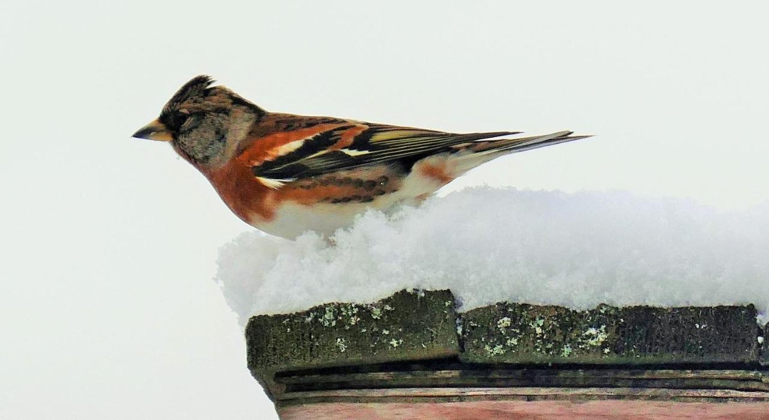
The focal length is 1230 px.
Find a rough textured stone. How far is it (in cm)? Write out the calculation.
Location: (610, 335)
Opposite edges: (463, 333), (756, 335)
Apparent size = √((756 - 463)² + (335 - 333)²) = 293 px
Real size ≈ 8.5 cm
Distance from the camera = focal length × real size / apparent size = 1230 × 8.5 / 293 = 35.7 cm
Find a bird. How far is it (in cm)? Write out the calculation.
Location: (317, 158)
Opposite edges: (132, 136), (587, 136)
Apparent size = 587 - 132 = 455 px
Real size ≈ 16.1 cm
Distance from the camera = focal length × real size / apparent size = 1230 × 16.1 / 455 = 43.5 cm
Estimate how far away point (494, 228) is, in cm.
37.9
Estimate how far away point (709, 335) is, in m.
0.356
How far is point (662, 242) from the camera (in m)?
0.369
